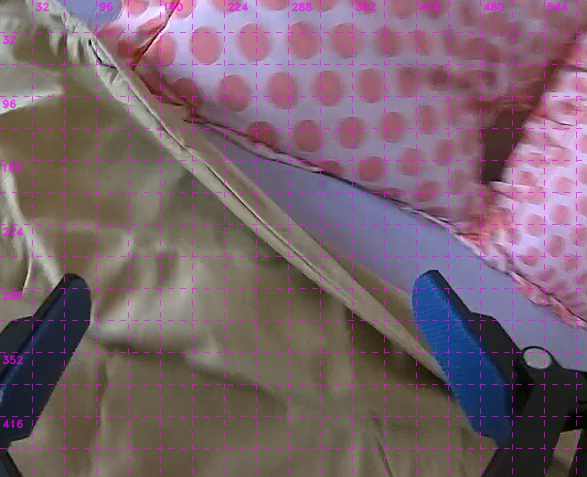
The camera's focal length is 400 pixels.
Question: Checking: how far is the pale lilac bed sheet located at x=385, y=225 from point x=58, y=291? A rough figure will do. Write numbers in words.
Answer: Three hundred twenty-five millimetres

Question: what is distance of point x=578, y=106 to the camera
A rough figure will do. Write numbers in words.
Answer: Four hundred twenty-seven millimetres

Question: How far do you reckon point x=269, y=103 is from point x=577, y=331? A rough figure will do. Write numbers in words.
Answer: Six hundred forty-three millimetres

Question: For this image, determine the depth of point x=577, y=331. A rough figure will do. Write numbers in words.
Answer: Five hundred fifty-two millimetres

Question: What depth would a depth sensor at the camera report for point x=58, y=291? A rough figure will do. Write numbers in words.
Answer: Ninety-three millimetres

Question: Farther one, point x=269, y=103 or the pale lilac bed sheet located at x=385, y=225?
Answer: The pale lilac bed sheet located at x=385, y=225

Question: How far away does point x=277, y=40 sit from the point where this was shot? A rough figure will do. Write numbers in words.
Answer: Two hundred eighty-six millimetres

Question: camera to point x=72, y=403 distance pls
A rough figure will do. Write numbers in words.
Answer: One hundred forty-three millimetres

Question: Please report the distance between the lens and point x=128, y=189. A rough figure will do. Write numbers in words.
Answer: Two hundred twenty-seven millimetres

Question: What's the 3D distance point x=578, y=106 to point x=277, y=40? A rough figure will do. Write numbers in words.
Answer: Four hundred forty-one millimetres

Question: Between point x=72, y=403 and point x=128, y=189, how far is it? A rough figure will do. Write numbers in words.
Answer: One hundred thirty-five millimetres

